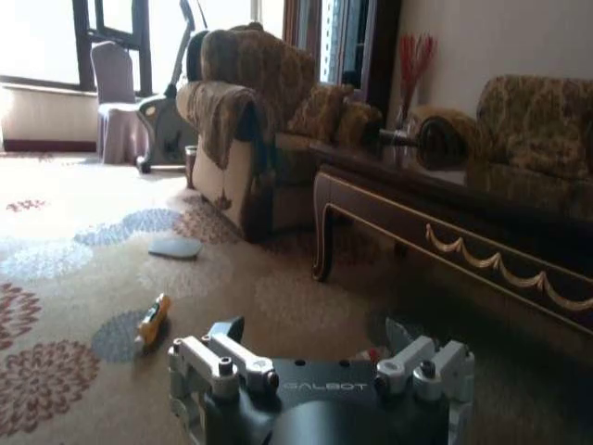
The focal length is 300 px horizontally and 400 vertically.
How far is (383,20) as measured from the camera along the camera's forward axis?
3247 mm

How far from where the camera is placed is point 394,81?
346.1cm

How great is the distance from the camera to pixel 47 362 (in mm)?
921

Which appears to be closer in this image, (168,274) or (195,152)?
(168,274)

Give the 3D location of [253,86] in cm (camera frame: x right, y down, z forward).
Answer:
(-34.7, -76.8, 221.4)

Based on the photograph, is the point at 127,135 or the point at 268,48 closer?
the point at 268,48

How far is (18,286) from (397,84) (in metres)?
3.452

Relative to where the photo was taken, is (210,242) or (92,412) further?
(210,242)

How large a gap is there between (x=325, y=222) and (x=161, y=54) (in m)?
3.281

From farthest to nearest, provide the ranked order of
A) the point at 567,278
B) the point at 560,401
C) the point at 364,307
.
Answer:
the point at 364,307 → the point at 560,401 → the point at 567,278

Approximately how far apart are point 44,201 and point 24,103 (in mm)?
1572

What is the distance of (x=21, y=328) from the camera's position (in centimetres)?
102.7

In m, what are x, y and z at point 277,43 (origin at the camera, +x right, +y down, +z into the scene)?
(-0.182, -1.076, 2.362)

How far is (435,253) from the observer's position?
3.317ft

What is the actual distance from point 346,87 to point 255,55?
0.697m

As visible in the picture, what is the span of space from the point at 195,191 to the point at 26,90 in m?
1.977

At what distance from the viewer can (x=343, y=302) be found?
137.6cm

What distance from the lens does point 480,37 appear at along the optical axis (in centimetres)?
272.6

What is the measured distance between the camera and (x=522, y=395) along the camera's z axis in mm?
1019

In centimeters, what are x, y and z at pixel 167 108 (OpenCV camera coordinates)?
(-131.2, -87.2, 295.8)

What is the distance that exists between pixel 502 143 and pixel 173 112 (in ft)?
9.600

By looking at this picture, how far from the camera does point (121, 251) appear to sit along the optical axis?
1.548m

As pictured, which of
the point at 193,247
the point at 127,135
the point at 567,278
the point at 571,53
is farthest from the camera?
the point at 127,135
